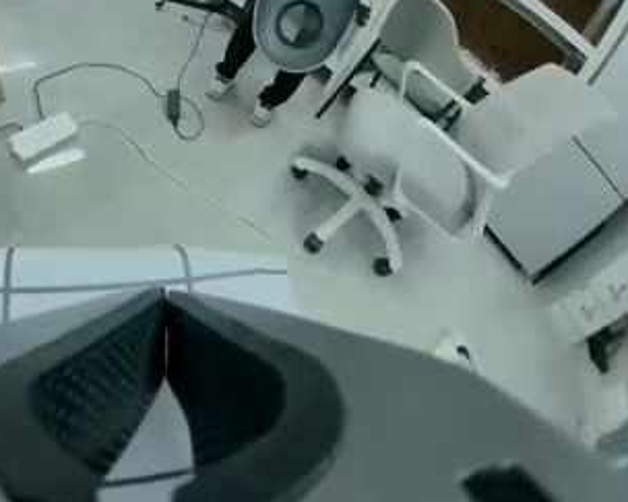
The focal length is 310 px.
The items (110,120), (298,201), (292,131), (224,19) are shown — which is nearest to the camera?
(110,120)

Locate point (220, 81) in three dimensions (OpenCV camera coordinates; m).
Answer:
(-0.358, -0.709, 1.161)

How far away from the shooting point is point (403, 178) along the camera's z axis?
839 millimetres

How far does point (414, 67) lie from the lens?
106.5cm

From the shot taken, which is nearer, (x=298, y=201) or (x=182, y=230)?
(x=182, y=230)

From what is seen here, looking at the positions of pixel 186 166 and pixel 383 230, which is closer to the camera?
pixel 186 166

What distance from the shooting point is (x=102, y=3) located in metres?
1.13

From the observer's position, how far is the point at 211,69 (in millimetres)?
1307

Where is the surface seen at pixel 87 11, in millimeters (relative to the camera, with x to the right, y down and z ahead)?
(-1131, -1273, 1029)

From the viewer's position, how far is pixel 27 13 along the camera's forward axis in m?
0.78

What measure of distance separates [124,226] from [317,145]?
0.95m

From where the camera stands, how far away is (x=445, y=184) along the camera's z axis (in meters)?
0.89

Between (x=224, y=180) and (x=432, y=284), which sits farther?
(x=432, y=284)

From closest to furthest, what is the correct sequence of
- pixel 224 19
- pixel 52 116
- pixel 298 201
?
1. pixel 52 116
2. pixel 298 201
3. pixel 224 19

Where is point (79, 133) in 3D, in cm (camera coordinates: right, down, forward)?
(-72.5, -34.6, 74.8)

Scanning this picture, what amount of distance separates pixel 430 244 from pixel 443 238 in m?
0.13

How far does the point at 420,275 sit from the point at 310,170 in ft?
1.94

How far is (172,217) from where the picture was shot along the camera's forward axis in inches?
32.98

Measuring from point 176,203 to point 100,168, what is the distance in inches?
10.38

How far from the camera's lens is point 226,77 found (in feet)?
3.80

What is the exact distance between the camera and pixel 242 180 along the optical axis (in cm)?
106.3

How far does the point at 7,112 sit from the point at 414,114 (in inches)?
56.94

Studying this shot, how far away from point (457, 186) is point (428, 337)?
1.797 feet
